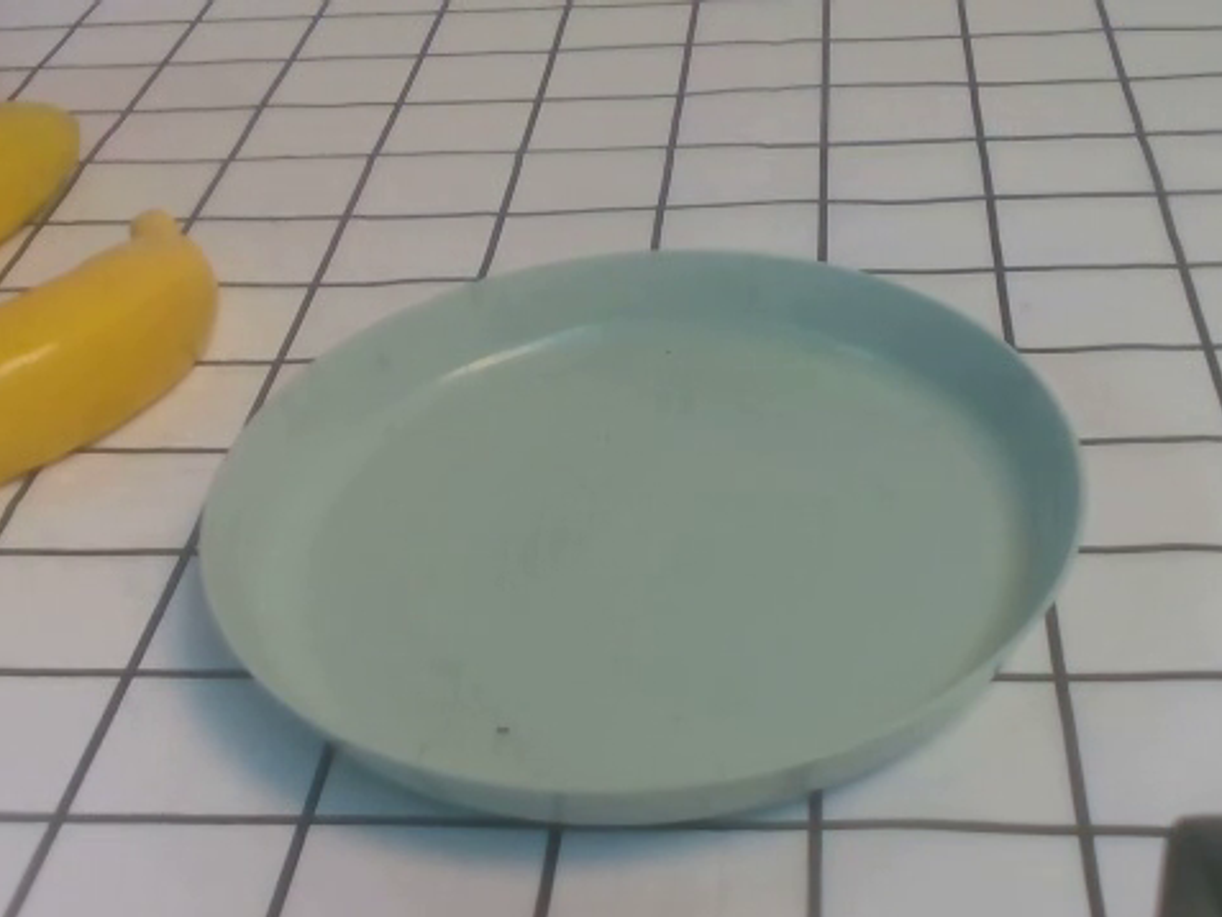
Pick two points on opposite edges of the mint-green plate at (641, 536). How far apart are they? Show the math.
True size ~ 19.6 cm
Edge pixels: (200, 575), (1081, 502)
Size in pixels = sqrt((1081 - 200)**2 + (575 - 502)**2) = 884 px
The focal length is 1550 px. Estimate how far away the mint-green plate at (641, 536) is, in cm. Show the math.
Depth = focal length * true size / size in pixels = 1550 * 19.6 / 884 = 34.4 cm
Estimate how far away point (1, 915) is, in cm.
30.3
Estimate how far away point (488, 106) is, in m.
0.57
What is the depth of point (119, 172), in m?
0.55
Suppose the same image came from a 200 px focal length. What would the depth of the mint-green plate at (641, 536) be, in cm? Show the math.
Depth = focal length * true size / size in pixels = 200 * 19.6 / 884 = 4.4 cm
